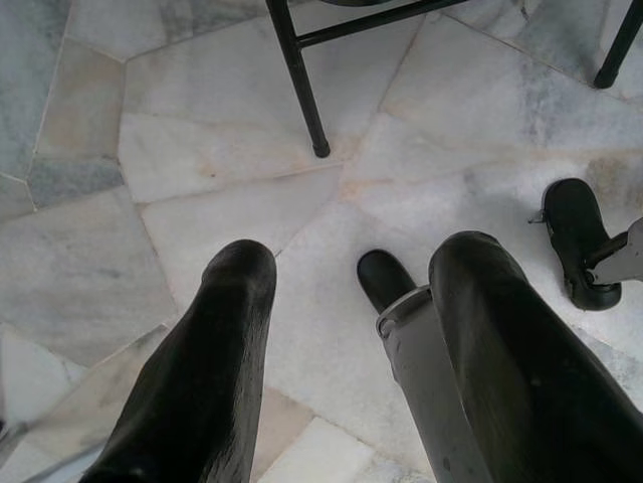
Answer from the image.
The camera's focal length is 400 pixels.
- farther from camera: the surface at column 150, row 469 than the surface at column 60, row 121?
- No.
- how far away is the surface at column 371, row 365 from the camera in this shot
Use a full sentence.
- The distance between the lens and the surface at column 371, row 365 is 0.606 meters.
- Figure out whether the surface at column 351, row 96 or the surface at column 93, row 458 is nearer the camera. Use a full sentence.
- Checking the surface at column 93, row 458 against the surface at column 351, row 96, the one with less depth is the surface at column 93, row 458.
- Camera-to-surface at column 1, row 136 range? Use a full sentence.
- In camera coordinates, the surface at column 1, row 136 has a depth of 0.660 meters.
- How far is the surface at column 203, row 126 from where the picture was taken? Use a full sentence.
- The range from the camera to the surface at column 203, row 126 is 0.628 meters.
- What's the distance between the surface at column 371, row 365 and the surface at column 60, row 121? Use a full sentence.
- From the surface at column 371, row 365 to the surface at column 60, row 121 it is 0.642 meters.
